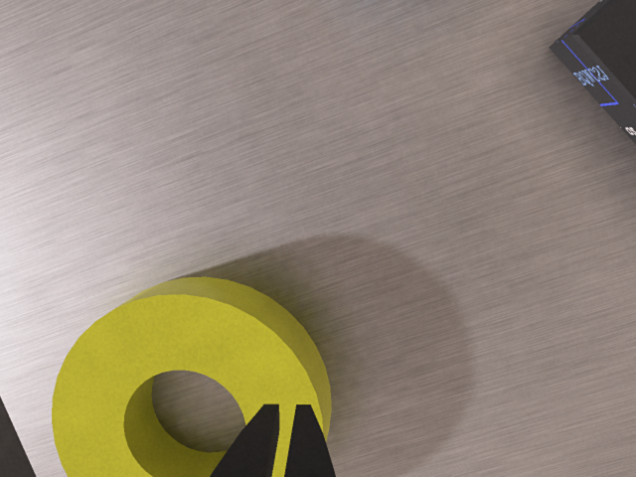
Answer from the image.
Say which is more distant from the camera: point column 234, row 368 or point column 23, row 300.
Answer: Point column 23, row 300
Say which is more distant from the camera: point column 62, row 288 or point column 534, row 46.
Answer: Point column 62, row 288
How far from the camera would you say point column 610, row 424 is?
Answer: 0.171 meters
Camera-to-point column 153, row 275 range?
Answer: 0.179 meters
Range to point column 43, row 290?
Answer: 0.184 meters
